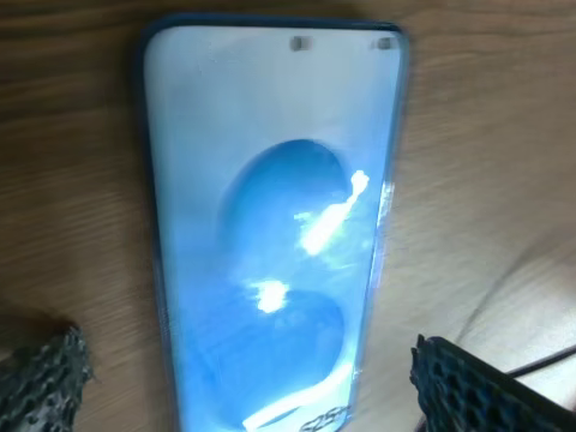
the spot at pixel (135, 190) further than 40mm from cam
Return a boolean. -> True
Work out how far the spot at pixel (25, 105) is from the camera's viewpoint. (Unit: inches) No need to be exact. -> Approximately 3in.
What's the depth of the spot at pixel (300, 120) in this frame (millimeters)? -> Approximately 98mm.
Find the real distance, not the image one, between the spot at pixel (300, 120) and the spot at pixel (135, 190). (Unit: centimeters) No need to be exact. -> Approximately 4cm.
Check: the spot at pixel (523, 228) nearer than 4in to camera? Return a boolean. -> False
